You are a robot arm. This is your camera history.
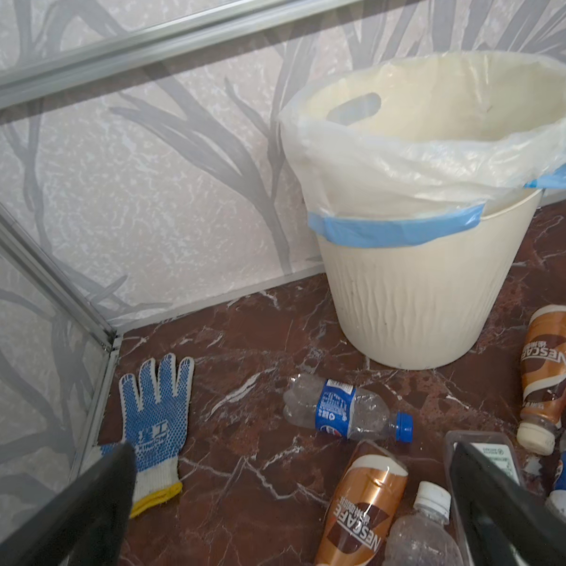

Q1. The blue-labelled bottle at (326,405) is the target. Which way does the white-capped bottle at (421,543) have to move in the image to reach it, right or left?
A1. left

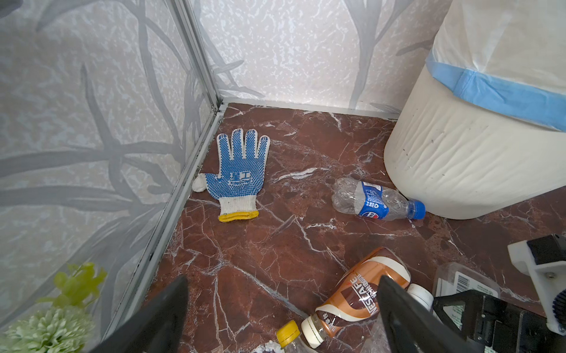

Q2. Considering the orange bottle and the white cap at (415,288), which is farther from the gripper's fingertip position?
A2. the white cap

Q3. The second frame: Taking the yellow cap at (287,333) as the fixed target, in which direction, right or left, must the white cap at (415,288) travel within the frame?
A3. left

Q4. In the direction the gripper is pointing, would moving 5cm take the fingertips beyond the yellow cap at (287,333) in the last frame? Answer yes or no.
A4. no

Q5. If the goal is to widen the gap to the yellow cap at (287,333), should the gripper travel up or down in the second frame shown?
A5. up

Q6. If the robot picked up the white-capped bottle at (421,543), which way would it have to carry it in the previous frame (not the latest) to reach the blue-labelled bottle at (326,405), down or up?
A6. up

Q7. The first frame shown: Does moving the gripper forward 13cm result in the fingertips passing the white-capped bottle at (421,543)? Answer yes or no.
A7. yes

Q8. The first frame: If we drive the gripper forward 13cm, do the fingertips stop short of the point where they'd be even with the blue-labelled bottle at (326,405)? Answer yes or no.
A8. yes

